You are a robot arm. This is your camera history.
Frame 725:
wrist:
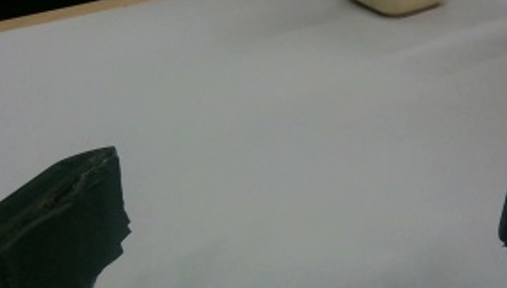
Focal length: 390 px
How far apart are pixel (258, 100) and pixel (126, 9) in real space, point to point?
23.0 centimeters

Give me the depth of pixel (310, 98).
25.8 centimeters

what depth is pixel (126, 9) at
41.1 centimeters

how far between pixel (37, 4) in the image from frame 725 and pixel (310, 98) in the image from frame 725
169.6 centimeters

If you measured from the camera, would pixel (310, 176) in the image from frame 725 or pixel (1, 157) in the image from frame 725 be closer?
pixel (310, 176) in the image from frame 725

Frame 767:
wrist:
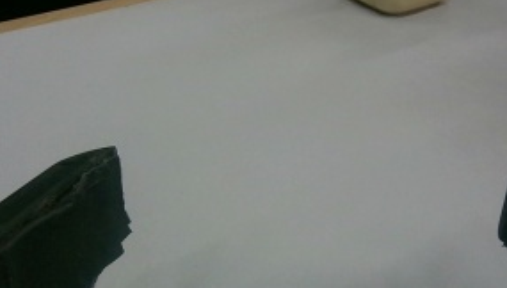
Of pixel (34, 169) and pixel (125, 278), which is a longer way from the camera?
pixel (34, 169)

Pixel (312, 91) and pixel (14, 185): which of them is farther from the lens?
pixel (312, 91)

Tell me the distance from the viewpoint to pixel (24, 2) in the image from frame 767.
159.3 centimeters

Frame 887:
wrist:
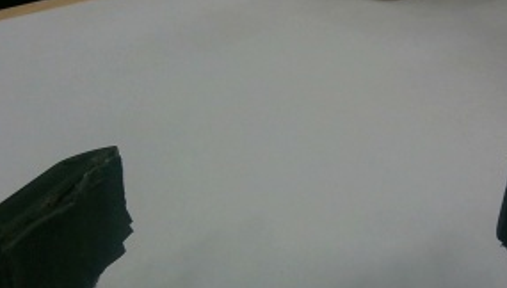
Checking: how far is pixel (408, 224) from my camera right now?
16.4 centimeters

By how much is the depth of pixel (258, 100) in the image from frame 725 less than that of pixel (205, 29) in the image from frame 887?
6.4 centimeters

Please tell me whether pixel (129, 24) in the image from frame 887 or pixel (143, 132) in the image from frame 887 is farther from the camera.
pixel (129, 24) in the image from frame 887

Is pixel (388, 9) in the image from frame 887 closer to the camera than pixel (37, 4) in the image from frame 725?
yes

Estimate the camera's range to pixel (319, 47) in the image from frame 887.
28.4 centimeters

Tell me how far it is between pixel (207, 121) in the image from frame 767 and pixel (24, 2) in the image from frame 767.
170.1 centimeters

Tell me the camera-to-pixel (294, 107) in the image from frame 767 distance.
25.1 centimeters

